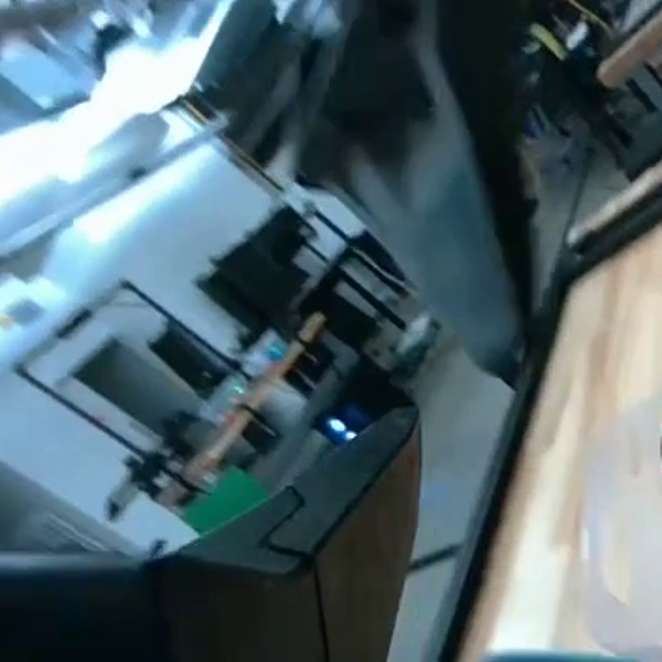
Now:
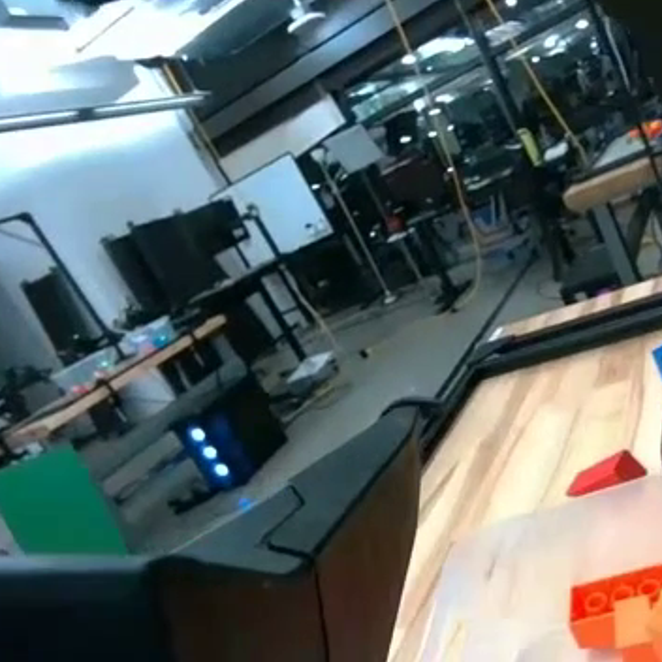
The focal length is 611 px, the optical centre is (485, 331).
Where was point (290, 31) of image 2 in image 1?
[281, 20]
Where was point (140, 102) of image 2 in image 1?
[177, 145]
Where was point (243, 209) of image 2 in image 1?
[302, 209]
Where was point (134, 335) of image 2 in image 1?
[251, 356]
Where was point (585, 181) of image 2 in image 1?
[616, 50]
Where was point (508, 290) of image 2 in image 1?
[575, 198]
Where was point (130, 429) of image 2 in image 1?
[281, 440]
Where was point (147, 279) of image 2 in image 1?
[243, 302]
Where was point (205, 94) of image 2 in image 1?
[229, 115]
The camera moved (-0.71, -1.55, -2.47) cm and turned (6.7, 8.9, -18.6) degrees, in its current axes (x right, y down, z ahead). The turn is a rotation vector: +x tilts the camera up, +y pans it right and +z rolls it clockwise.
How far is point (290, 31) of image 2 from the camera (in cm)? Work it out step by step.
Same point in image 1: (281, 20)
Lens distortion: small
Without the rotation = (281, 20) rotated by (-6.7, -8.9, 18.6) degrees = (287, 29)
Parallax in x = 287 − 290 = -3 px, too small to triangulate
Depth by eye ≈ 488.4 cm
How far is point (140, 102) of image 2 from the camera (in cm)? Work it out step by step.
Same point in image 1: (177, 145)
Lens distortion: small
Without the rotation = (177, 145) rotated by (-6.7, -8.9, 18.6) degrees = (135, 100)
Parallax in x = 135 − 140 = -5 px, too small to triangulate
Depth by eye ≈ 459.9 cm
